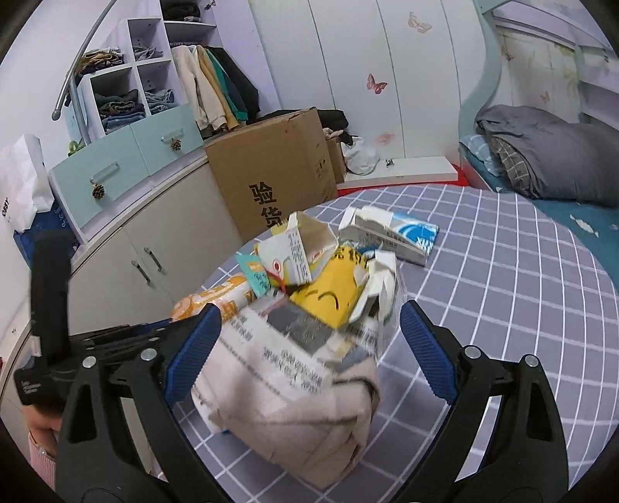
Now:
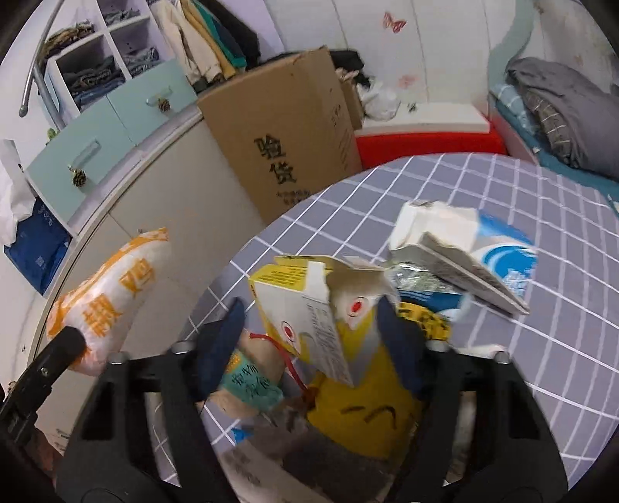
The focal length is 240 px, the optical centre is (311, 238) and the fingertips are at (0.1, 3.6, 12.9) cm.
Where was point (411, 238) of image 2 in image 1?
[350, 223]
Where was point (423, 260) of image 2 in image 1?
[359, 237]
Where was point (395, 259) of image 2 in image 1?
[342, 237]
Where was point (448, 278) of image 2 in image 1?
[375, 244]
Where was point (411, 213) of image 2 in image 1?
[352, 211]
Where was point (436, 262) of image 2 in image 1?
[365, 235]
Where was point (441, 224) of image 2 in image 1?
[369, 213]
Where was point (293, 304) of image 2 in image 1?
[280, 239]
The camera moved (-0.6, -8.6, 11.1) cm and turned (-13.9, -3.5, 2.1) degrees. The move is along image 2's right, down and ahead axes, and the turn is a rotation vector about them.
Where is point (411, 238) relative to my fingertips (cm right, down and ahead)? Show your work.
Match in image 1: (350, 223)
Lens distortion: small
Corrected for the turn = (350, 223) rotated by (13.9, 3.5, -2.1) degrees = (366, 160)
Disparity in y = 160 - 238 = -78 px
Pixels from centre = 160 - 238 = -78 px
Depth = (focal length × move down - pixels from centre × move ahead) / disparity = (240 × (-8.6) - (-78) × 11.1) / (-78) = (-2064 - (-865.8)) / (-78) = -1198.2 / (-78) = 15.4 cm
Right of the camera ≈ 6.8 cm
Down from the camera ≈ 0.1 cm
From the fingertips = (right, down, depth) - fingertips = (6.8, 0.1, 15.4) - (0.1, 3.6, 12.9) = (6.7, -3.5, 2.5) cm
Would the fingertips close on that exact spot? no
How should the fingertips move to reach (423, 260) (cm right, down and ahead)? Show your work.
Match in image 1: (359, 237)
Lens distortion: small
Corrected for the turn = (359, 237) rotated by (13.9, 3.5, -2.1) degrees = (375, 175)
Disparity in y = 175 - 260 = -85 px
Pixels from centre = 175 - 238 = -63 px
Depth = (focal length × move down - pixels from centre × move ahead) / disparity = (240 × (-8.6) - (-63) × 11.1) / (-85) = (-2064 - (-699.3)) / (-85) = -1364.7 / (-85) = 16.1 cm
Right of the camera ≈ 8.3 cm
Down from the camera ≈ 1.6 cm
From the fingertips = (right, down, depth) - fingertips = (8.3, 1.6, 16.1) - (0.1, 3.6, 12.9) = (8.2, -2.0, 3.2) cm
Would the fingertips close on that exact spot? no
